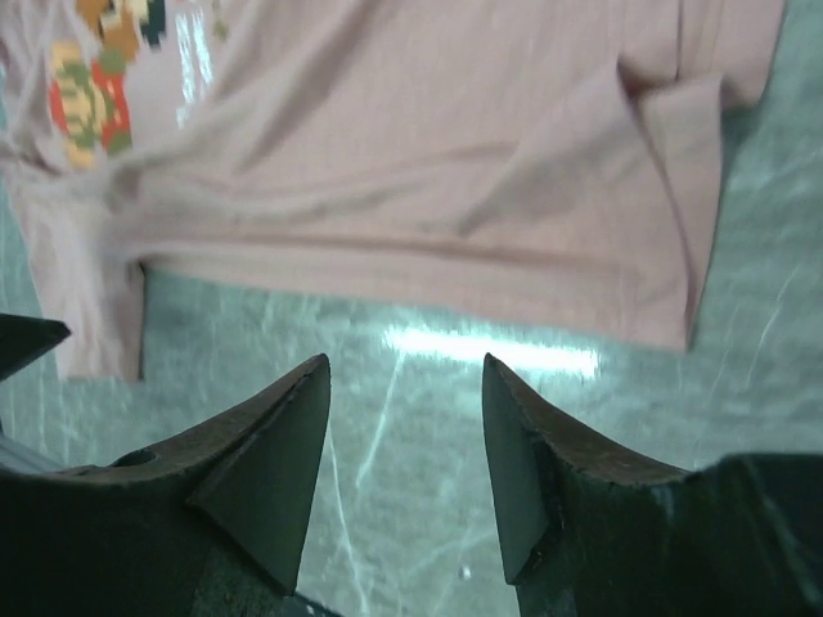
- how far left or right do the fingers have to go to be in line with the pink cloth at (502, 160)
Use centimetres. Round it. Answer in JSON. Positive means right.
- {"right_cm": 4}
- What's the approach-axis offset to the pink cloth from the fingertips (centimetres)? Round it. Answer in JSON.
- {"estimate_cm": 12}
